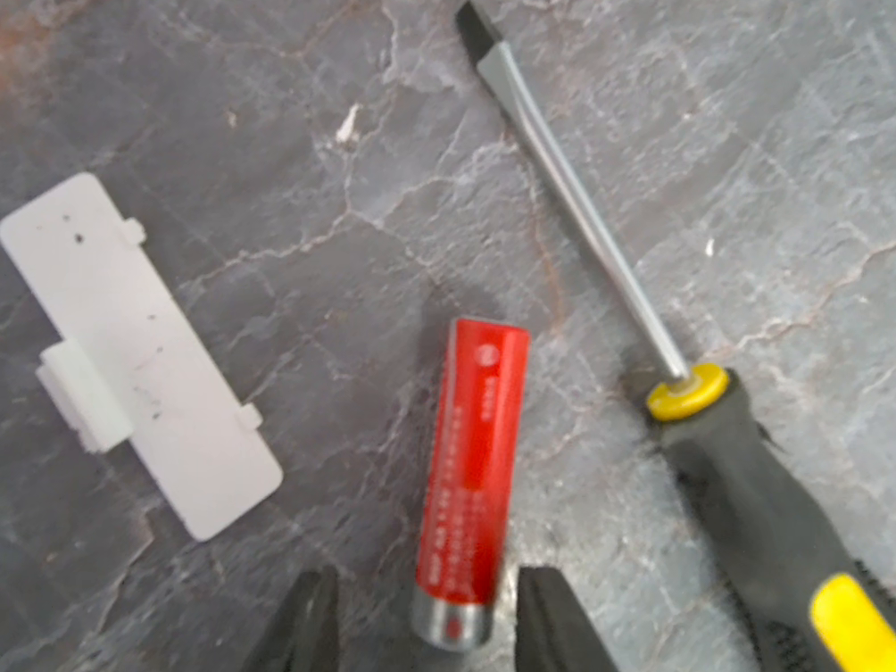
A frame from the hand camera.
The span of the battery from edge to edge is 1.3 cm.
